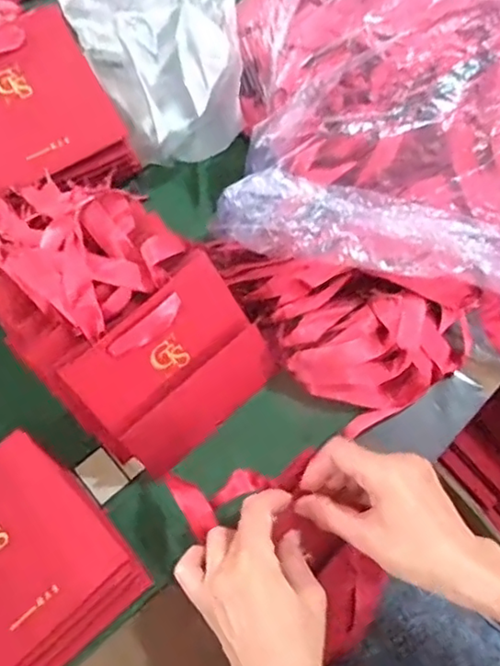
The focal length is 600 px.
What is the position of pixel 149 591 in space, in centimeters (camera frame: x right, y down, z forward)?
(-7.9, 20.4, 46.6)

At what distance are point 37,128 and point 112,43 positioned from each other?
0.432 ft

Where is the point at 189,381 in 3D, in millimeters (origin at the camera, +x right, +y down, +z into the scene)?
(-48, 39, 477)

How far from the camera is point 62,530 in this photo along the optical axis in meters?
0.46

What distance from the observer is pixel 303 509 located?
42.2 cm

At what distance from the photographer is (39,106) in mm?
549

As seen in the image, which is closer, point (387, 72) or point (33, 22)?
point (387, 72)

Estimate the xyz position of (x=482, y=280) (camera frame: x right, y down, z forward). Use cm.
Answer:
(18.3, -4.1, 47.2)

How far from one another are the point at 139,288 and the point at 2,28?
29.5 cm

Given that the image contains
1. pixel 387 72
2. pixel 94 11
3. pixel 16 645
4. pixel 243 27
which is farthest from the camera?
pixel 94 11

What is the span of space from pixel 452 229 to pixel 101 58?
0.40 metres

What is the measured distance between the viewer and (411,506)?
0.38 meters

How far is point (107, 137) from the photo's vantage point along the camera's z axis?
0.56 metres

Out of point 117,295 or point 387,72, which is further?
point 387,72

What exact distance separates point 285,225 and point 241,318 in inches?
3.25

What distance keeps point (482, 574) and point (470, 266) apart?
0.745 feet

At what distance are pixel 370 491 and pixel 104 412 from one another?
0.20 m

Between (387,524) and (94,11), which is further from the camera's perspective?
(94,11)

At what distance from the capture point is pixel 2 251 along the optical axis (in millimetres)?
454

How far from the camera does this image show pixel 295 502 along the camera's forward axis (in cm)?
43.2

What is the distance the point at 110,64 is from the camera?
620 mm

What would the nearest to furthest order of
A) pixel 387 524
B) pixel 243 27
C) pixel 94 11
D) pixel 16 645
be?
pixel 387 524 < pixel 16 645 < pixel 243 27 < pixel 94 11

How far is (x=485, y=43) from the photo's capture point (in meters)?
0.49
